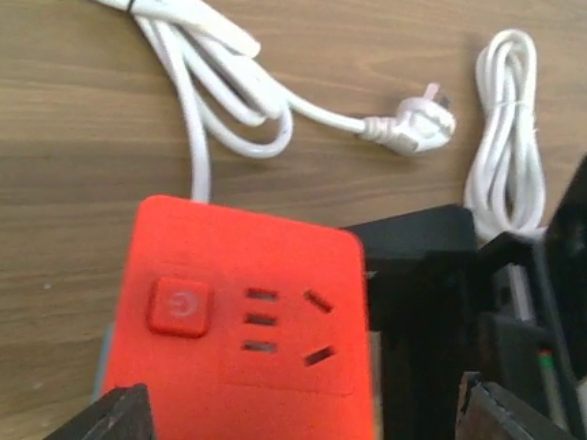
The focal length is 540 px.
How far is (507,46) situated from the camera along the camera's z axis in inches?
14.82

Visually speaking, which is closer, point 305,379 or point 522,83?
point 305,379

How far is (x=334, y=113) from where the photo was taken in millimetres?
302

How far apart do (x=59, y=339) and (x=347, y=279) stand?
11.2 centimetres

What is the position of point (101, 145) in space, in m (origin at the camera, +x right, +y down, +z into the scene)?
(-0.080, -0.031, 0.225)

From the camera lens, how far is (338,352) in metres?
0.126

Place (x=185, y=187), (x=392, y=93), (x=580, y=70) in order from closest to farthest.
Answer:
1. (x=185, y=187)
2. (x=392, y=93)
3. (x=580, y=70)

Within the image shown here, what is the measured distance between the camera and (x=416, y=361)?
0.546 ft

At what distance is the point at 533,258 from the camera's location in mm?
163

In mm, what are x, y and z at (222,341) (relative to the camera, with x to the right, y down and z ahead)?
(-16, 27, 118)

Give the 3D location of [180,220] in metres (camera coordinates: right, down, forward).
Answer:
(-0.027, 0.000, 0.129)

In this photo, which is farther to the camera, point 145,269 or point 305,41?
point 305,41

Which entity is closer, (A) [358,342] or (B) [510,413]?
(B) [510,413]

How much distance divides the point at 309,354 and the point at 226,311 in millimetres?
22

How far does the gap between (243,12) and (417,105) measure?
11.0 centimetres

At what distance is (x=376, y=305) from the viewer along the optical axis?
0.176m

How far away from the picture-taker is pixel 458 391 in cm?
14.8

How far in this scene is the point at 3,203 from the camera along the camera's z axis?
0.197m

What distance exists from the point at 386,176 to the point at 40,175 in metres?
0.178

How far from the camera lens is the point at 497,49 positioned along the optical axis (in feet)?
1.250

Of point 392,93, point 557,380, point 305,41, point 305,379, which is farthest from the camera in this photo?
point 392,93

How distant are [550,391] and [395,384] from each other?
46mm

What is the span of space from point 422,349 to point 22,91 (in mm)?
184
